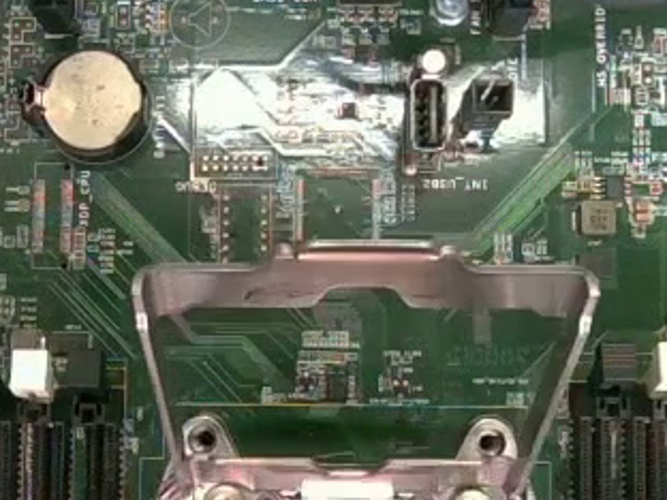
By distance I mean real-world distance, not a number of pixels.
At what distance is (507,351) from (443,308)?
0.01m

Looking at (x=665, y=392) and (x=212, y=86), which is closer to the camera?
(x=665, y=392)

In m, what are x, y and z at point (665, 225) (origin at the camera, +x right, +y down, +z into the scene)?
(0.066, -0.005, 0.172)

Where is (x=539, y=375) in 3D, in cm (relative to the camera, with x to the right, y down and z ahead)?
(4.0, 2.5, 16.6)

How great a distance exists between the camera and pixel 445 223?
0.17 meters

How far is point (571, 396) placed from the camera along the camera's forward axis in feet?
0.54

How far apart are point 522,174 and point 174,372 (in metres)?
0.08

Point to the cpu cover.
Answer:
(368, 274)

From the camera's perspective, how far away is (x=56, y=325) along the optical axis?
16.5 cm

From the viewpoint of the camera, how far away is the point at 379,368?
166 mm

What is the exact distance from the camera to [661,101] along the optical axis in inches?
6.96

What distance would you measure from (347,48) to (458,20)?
0.02 m

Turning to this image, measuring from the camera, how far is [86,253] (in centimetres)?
16.8

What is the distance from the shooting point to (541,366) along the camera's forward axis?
16.7cm

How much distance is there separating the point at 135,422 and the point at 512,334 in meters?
0.08

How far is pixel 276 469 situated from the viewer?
15.9 cm

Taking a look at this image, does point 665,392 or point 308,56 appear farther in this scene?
point 308,56
